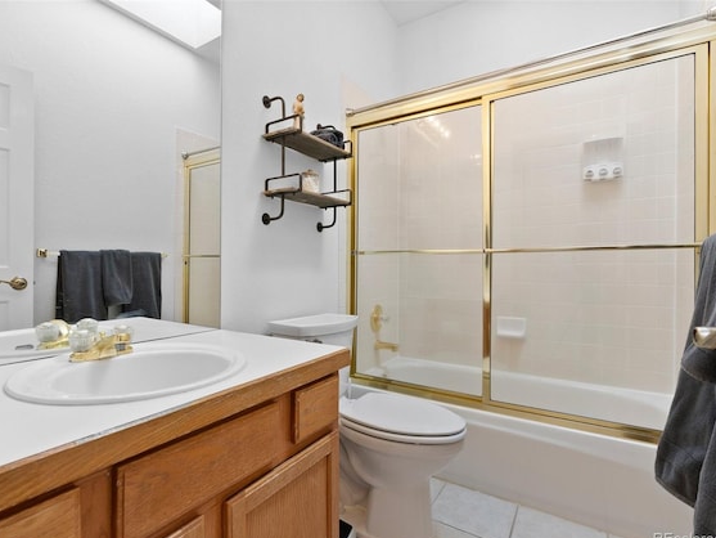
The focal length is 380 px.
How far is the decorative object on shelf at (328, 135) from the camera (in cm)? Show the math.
Edge pixels: (312, 131), (345, 147)
True span ≈ 16.9 cm
Span in pixels = √((345 − 312)² + (147 − 131)²) = 37 px
Distance from the camera = focal length × true span ÷ span in pixels = 380 × 16.9 ÷ 37 = 173.6 cm
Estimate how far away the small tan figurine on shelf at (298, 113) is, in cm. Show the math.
Edge pixels: (298, 93), (299, 128)
True span ≈ 14.6 cm
Span in pixels = √((299 − 298)² + (128 − 93)²) = 35 px
Distance from the camera = focal length × true span ÷ span in pixels = 380 × 14.6 ÷ 35 = 158.5 cm
